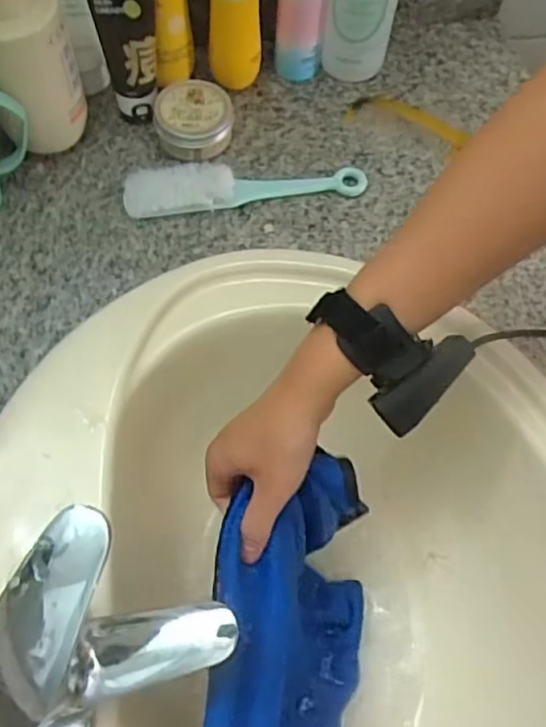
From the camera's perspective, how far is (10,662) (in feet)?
1.116

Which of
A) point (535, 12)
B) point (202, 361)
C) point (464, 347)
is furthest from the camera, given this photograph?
point (535, 12)

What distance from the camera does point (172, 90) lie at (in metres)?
0.533

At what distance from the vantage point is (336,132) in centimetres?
57.6

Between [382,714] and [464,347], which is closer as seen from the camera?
[464,347]

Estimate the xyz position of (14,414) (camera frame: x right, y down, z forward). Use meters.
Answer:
(-0.182, 0.036, 0.443)

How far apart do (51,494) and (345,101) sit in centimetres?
43.3

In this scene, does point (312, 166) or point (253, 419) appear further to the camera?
point (312, 166)

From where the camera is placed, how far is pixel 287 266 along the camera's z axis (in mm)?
502

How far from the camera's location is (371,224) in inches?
21.16

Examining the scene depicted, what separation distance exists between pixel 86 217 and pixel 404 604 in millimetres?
417

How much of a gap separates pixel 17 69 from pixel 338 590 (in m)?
0.480

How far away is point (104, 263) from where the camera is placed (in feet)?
1.662

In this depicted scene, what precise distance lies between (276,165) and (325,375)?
264mm

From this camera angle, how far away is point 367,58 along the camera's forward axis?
1.906 feet

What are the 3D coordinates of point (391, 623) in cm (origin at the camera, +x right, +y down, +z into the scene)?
(9.6, 21.2, 53.5)

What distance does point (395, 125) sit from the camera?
0.584 m

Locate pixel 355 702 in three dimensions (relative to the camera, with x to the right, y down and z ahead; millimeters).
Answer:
(63, 263, 510)

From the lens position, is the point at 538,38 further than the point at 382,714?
Yes

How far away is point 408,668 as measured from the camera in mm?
519

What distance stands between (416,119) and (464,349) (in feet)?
0.979

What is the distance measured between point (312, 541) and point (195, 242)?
0.834 feet

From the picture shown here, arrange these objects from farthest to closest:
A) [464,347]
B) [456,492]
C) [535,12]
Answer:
1. [535,12]
2. [456,492]
3. [464,347]
